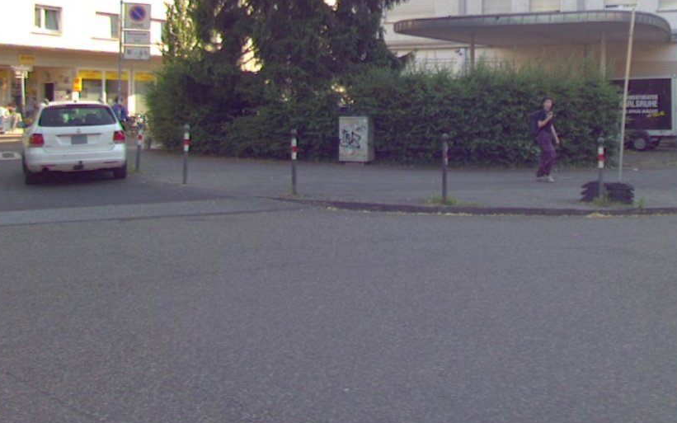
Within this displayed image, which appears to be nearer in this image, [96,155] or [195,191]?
[195,191]

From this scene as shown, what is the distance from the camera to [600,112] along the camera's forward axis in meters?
19.1

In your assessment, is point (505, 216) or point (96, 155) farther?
point (96, 155)

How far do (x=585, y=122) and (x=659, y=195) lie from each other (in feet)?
19.1

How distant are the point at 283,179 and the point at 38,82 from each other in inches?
1304

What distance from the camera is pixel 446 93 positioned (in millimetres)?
18537

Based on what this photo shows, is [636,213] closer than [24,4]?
Yes

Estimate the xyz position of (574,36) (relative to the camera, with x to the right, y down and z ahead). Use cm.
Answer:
(870, -620, 2922)

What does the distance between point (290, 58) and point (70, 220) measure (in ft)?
34.9

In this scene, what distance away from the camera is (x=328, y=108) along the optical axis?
19.6 metres

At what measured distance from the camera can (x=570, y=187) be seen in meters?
14.5

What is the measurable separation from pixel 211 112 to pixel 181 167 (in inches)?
187

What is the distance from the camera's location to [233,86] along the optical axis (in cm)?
2023

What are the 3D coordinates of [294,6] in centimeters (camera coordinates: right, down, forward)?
(-108, -499, 2034)

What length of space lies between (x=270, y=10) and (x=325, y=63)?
6.28ft

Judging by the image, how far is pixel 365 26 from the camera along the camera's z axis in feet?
69.1

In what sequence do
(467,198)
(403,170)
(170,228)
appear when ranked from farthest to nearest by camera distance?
(403,170), (467,198), (170,228)

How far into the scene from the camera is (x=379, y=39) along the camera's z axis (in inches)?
791

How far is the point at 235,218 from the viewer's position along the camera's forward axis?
11.1 meters

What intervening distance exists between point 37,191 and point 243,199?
3.37m

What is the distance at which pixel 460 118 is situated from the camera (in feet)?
61.0

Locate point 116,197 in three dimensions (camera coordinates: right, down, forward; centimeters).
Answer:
(-329, -23, 1270)

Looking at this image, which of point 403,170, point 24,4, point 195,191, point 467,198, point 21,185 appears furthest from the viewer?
point 24,4
